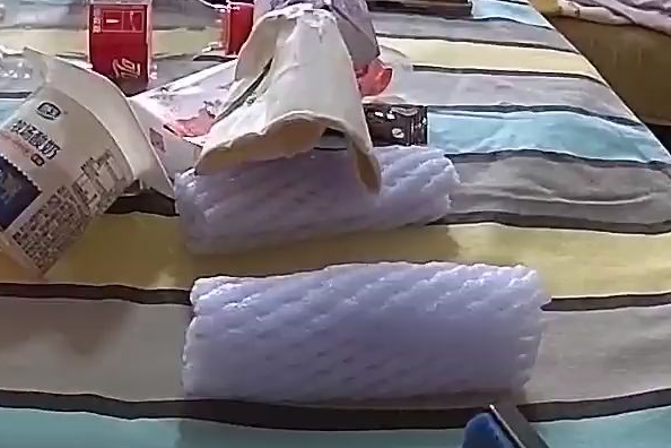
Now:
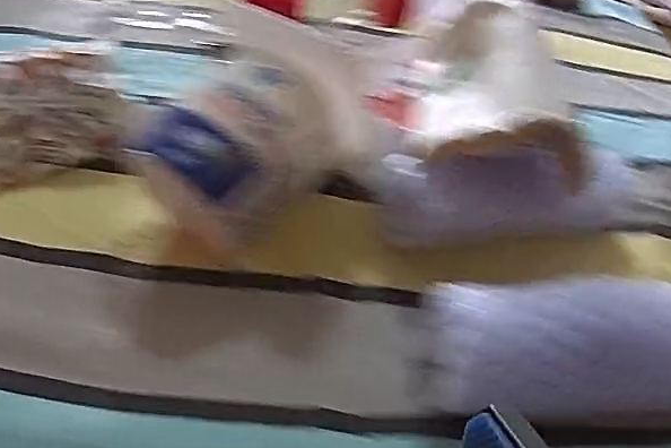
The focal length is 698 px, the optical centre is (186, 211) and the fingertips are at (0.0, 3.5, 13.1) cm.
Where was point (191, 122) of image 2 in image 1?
out of view
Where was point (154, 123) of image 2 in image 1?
out of view
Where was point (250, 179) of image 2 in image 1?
[36, 202]
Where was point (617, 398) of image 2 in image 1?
[403, 382]
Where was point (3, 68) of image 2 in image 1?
out of view
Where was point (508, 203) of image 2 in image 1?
[302, 203]
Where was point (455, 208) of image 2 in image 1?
[239, 212]
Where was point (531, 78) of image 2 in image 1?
[299, 82]
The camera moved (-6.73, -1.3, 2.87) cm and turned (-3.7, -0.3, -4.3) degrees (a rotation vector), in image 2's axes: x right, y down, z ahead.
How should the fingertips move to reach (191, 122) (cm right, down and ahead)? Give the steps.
Same point in image 1: out of view, so can't triangulate
Depth by eye ≈ 20.3 cm
Right of the camera = (x − centre x) × depth ÷ focal length = (191 − 186) × 20.3 ÷ 698 = 0.1 cm
Down from the camera = (y − centre y) × depth ÷ focal length = (122 − 211) × 20.3 ÷ 698 = -2.6 cm
From the fingertips = (right, down, depth) − fingertips = (0.1, -2.6, 20.3) − (0.0, 3.5, 13.1) = (0.1, -6.1, 7.2) cm
Would closing now pinch that exact spot? no
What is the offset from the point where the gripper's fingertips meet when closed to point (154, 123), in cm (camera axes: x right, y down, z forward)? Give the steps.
Same point in image 1: out of view, so can't triangulate
Depth by eye ≈ 20.8 cm
Right of the camera = (x − centre x) × depth ÷ focal length = (154 − 186) × 20.8 ÷ 698 = -1.0 cm
Down from the camera = (y − centre y) × depth ÷ focal length = (123 − 211) × 20.8 ÷ 698 = -2.6 cm
From the fingertips = (right, down, depth) − fingertips = (-1.0, -2.6, 20.8) − (0.0, 3.5, 13.1) = (-1.0, -6.1, 7.7) cm
Would closing now pinch that exact spot? no
